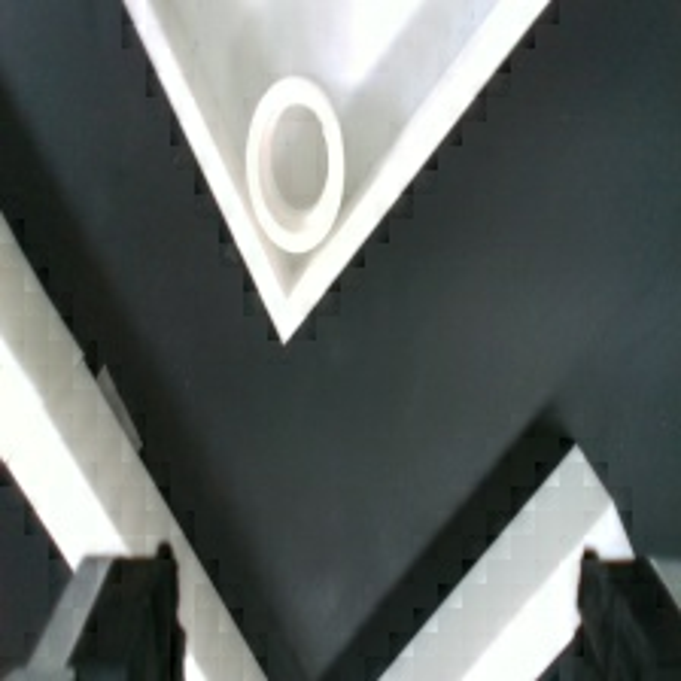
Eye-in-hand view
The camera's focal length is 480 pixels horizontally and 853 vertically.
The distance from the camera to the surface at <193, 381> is 0.202 meters.
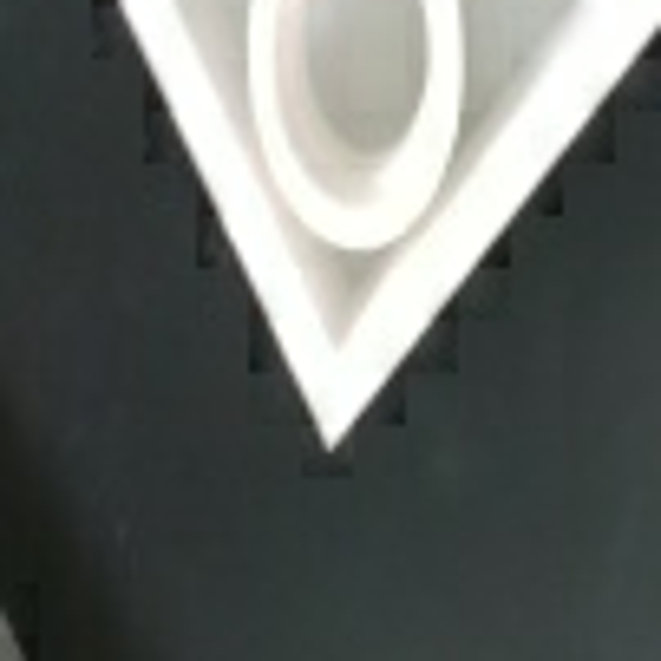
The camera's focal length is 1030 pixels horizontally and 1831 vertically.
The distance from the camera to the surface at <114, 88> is 0.194 meters.
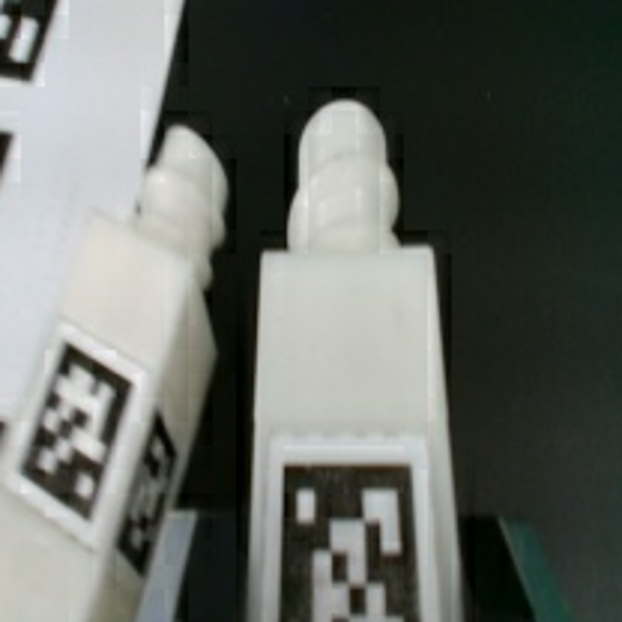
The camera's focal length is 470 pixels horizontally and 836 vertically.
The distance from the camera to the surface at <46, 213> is 0.164 meters.
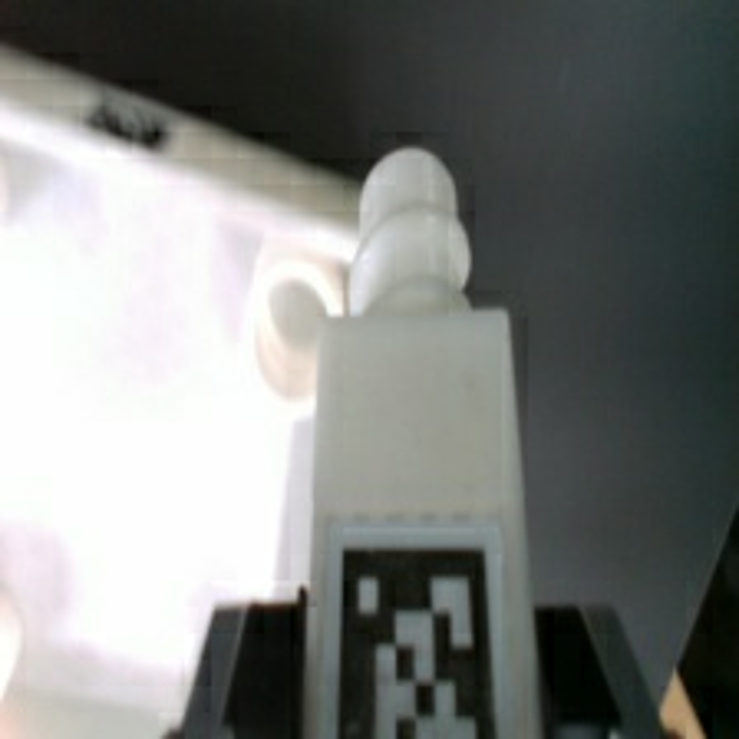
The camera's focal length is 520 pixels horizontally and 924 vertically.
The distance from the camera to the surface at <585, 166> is 0.146 meters.
